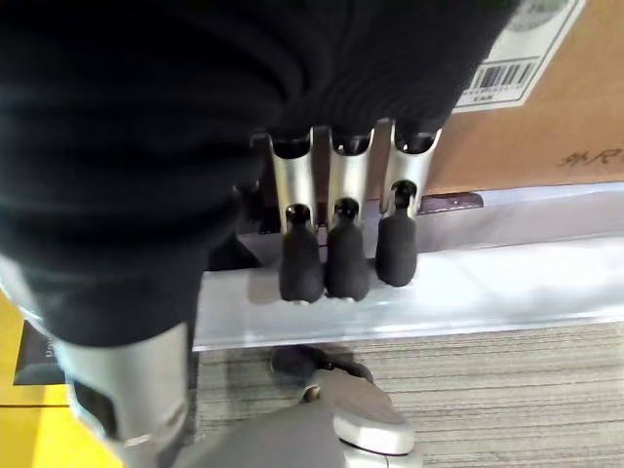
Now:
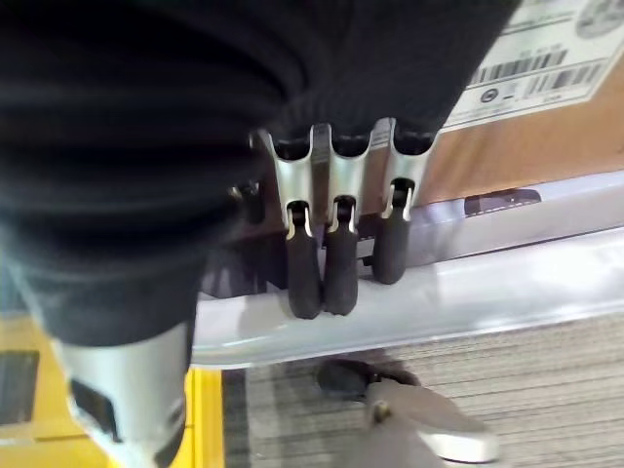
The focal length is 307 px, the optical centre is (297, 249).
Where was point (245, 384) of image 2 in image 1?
[198, 366]
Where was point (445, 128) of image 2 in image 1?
hidden
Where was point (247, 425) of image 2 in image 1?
[195, 407]
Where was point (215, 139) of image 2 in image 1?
on the gripper
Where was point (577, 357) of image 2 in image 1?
[522, 363]
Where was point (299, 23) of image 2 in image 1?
on the gripper
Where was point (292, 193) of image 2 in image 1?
moved
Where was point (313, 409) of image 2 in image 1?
[266, 394]
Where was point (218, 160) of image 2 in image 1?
on the gripper
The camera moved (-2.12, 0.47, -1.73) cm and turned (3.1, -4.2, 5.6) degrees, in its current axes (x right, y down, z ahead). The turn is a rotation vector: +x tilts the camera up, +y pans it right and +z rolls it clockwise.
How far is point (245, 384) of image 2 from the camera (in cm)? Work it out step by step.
Match in image 1: (198, 366)
Lens distortion: small
Corrected for the turn = (198, 366) rotated by (-3.1, 4.2, -5.6) degrees = (233, 391)
Parallax in x = 233 - 245 = -12 px
Pixels from centre = 233 - 297 = -64 px
Depth = (focal length × move right - pixels from centre × move ahead) / parallax = (307 × (-2.12) - (-64) × (-1.73)) / (-12) = (-650.84 - 110.72) / (-12) = -761.56 / (-12) = 63.5 cm
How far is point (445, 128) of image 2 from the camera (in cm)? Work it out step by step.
Match in image 1: hidden, so can't triangulate
Depth ≈ 13.0 cm
